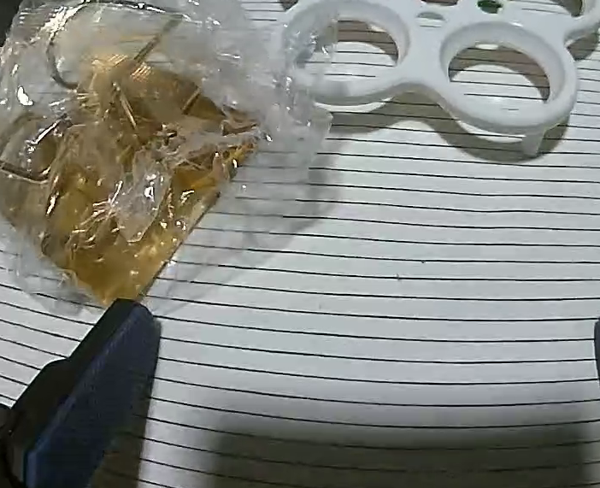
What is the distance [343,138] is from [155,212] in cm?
5.6

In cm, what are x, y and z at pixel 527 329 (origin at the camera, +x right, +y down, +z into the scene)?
(5.2, 2.1, 11.3)

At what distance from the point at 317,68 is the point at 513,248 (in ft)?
0.27

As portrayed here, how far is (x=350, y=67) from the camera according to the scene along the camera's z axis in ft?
0.51

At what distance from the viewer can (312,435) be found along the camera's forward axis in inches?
4.33

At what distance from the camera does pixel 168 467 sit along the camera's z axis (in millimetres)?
110

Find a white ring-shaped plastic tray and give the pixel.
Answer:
(435, 23)

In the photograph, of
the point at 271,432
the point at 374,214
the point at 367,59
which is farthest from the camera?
the point at 367,59

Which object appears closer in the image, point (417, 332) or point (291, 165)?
point (417, 332)

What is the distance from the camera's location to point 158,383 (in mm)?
119

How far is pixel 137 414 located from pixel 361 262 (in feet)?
0.21

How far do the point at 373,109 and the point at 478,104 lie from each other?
32 mm

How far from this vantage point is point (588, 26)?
0.464ft

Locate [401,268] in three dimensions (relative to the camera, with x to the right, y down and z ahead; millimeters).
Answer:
(24, 6, 125)

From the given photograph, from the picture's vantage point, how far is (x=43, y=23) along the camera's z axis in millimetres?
123

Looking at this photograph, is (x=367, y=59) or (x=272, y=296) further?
(x=367, y=59)

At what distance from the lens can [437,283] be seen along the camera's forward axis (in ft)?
0.40

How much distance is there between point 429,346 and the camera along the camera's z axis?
11.6cm
